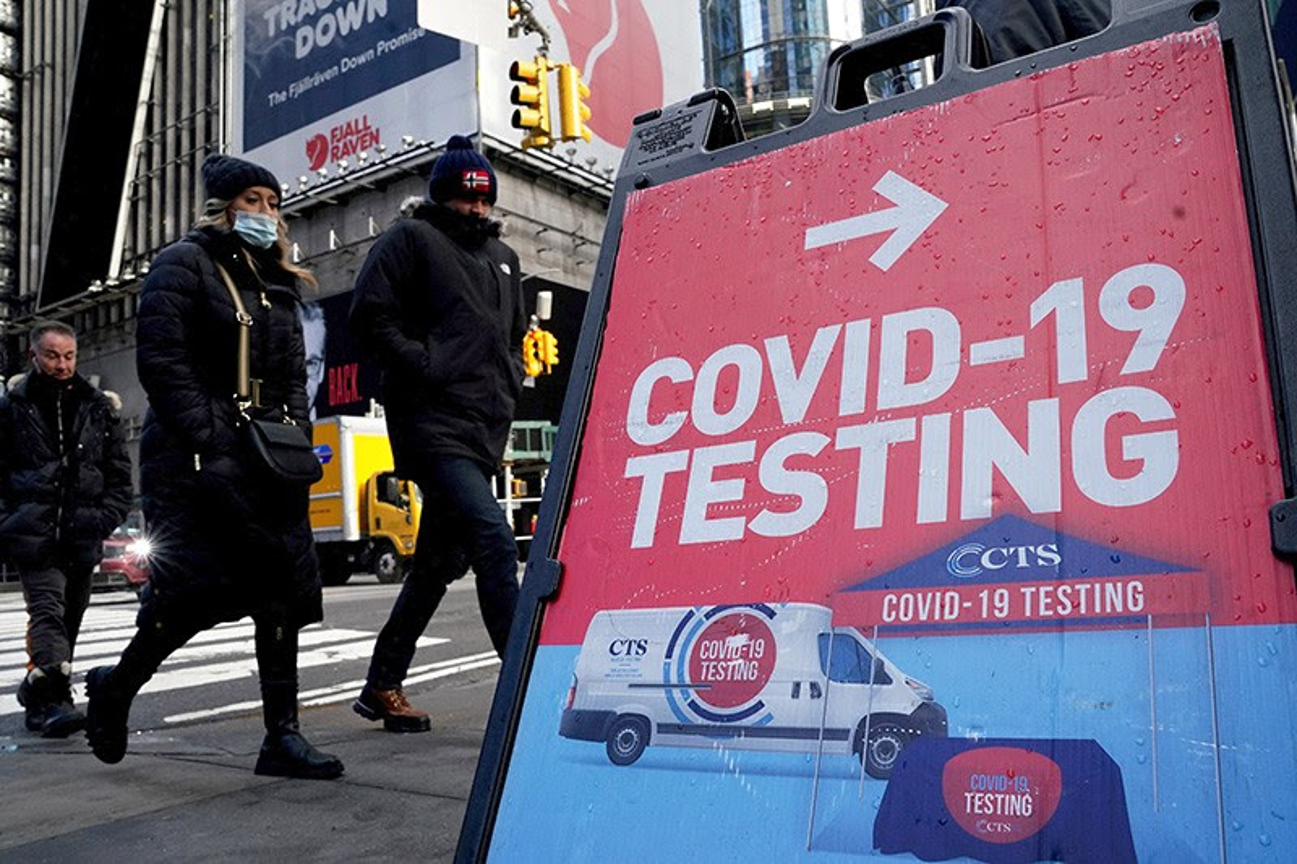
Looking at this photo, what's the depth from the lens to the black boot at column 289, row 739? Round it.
It's roughly 15 feet from the lens.

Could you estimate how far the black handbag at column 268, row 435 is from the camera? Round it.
It's about 15 feet away.

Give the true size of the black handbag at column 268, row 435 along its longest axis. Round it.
That's around 2 feet.

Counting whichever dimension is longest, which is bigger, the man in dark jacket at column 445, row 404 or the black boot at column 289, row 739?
The man in dark jacket.

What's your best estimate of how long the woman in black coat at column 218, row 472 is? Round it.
It measures roughly 6 feet.

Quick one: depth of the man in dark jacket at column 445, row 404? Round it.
Its depth is about 16 feet.

